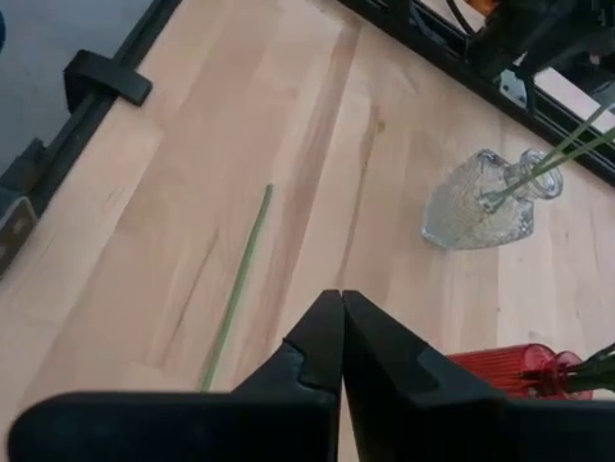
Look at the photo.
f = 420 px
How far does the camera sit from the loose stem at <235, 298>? About 31.6 centimeters from the camera.
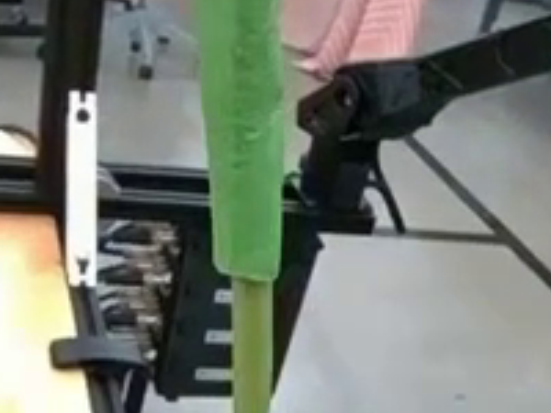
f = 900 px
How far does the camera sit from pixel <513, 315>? About 270.2 centimeters from the camera.
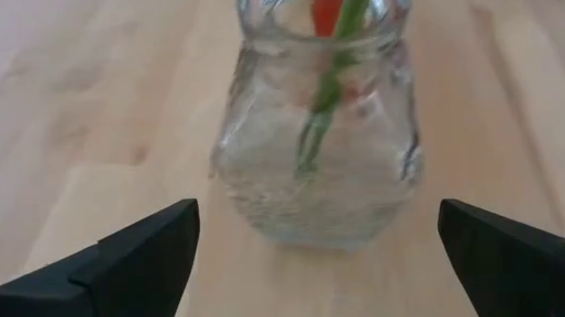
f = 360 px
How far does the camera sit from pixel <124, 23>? About 33.0 centimeters from the camera.
